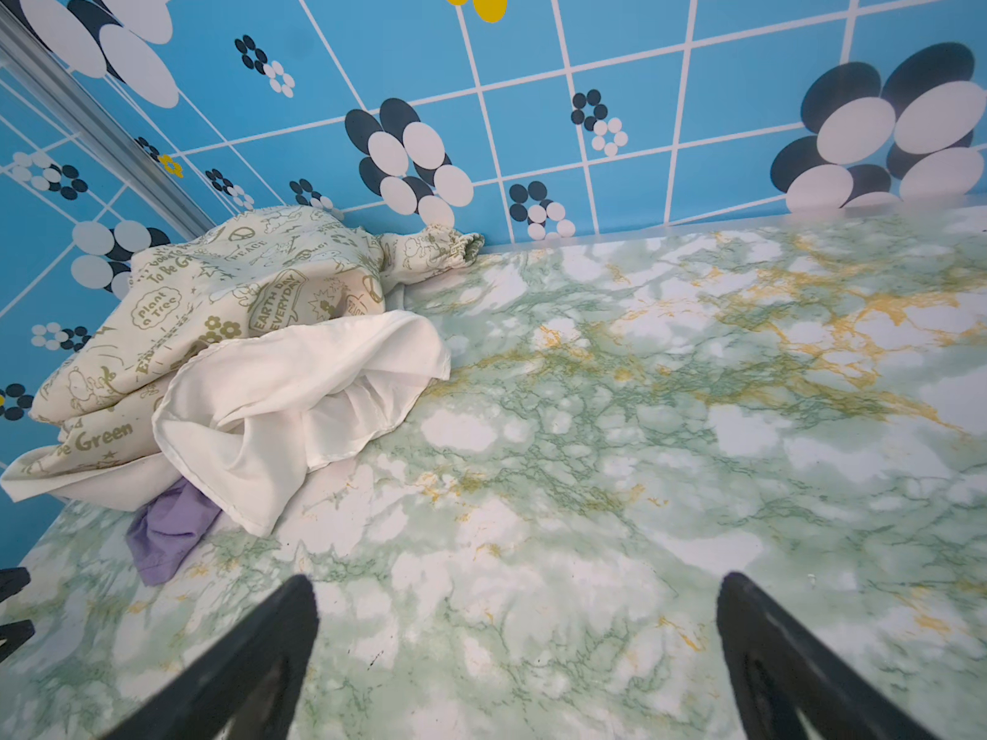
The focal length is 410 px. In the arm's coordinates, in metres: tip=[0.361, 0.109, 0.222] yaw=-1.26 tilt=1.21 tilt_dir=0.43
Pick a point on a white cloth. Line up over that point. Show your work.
White cloth: at (277, 404)
Going straight down, the gripper lands at: (617, 688)
Error right in the image ≈ -0.267 m
Error up in the image ≈ 0.201 m
Image right, in the arm's axes = (cos(yaw), sin(yaw)) = (cos(-1.26), sin(-1.26)) = (0.306, -0.952)
Image up, in the arm's axes = (-sin(yaw), cos(yaw)) = (0.952, 0.306)
Move = error right · image right + error up · image up = -0.267 · (0.306, -0.952) + 0.201 · (0.952, 0.306) = (0.110, 0.316) m
New position = tip + move = (0.361, 0.109) + (0.110, 0.316) = (0.471, 0.425) m
Distance to move = √(0.110² + 0.316²) = 0.335 m
Lined up already (within 0.02 m)? 0.335 ≥ 0.02, so no
